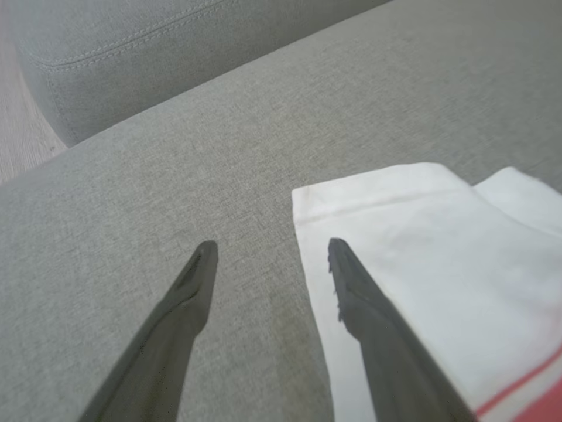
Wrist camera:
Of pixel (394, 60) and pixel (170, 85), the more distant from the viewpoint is pixel (170, 85).
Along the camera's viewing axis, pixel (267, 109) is 18 cm out.
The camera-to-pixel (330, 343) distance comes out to 12 cm.
